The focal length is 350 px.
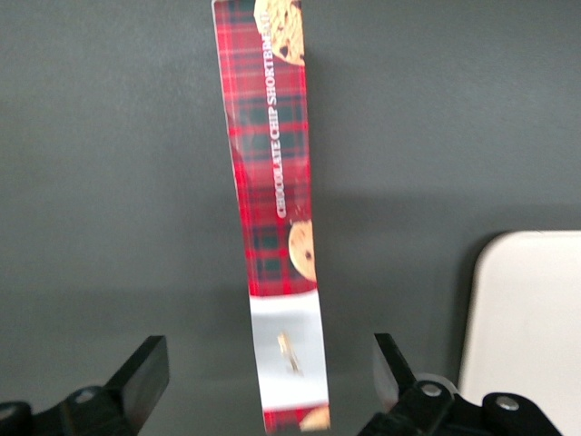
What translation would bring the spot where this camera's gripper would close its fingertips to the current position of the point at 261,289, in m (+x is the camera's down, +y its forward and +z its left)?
(-0.017, 0.023, 0.004)

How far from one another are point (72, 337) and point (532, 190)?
0.384 metres

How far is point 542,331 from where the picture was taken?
309mm

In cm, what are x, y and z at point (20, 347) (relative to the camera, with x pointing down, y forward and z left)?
(9.8, 27.5, 21.4)

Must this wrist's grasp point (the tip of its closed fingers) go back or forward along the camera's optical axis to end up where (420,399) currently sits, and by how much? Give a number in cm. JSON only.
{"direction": "back", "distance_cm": 6.5}

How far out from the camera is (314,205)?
26.8 centimetres

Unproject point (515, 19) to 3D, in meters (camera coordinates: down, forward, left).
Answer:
(-0.144, 0.249, -0.158)

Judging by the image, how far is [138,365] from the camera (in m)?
0.123

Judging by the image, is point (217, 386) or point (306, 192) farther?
point (217, 386)

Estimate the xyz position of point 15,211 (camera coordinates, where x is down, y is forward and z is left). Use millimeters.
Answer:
(-8, 251, 199)

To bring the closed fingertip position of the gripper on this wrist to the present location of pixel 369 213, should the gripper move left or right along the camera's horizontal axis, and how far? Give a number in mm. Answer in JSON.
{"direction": "right", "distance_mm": 71}

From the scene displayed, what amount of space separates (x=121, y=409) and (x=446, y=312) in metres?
0.264

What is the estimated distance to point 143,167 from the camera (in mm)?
252

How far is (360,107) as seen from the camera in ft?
0.835

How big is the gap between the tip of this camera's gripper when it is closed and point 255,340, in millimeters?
35

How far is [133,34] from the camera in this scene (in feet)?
0.761

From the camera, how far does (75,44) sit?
0.756ft

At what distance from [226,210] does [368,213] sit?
108mm

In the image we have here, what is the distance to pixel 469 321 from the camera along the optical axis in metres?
0.298

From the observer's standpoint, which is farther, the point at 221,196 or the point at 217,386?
the point at 217,386

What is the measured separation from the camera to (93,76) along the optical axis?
236 millimetres

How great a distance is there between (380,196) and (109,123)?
203 mm

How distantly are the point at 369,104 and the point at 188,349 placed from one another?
0.781ft

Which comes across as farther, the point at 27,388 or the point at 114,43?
the point at 27,388

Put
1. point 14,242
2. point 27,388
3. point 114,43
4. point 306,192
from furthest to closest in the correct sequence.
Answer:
point 27,388 > point 14,242 > point 114,43 > point 306,192

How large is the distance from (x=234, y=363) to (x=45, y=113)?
0.765 ft

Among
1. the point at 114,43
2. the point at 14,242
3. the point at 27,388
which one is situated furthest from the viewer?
the point at 27,388
